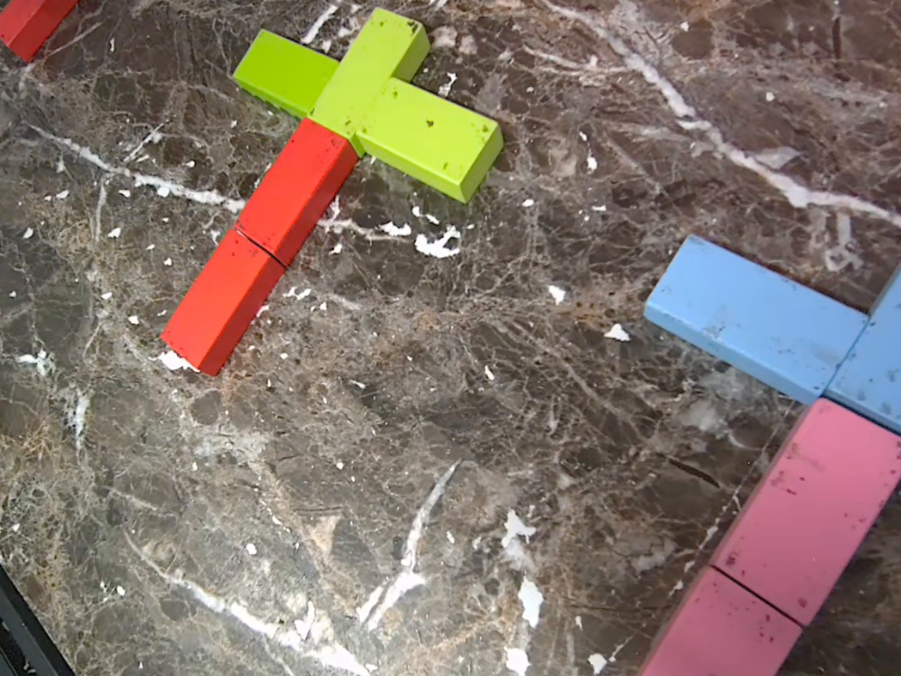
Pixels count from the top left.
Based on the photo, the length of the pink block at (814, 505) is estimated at 6.0 cm.
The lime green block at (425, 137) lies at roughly 25.4 cm from the camera.
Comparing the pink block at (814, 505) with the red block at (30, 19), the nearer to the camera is the pink block.
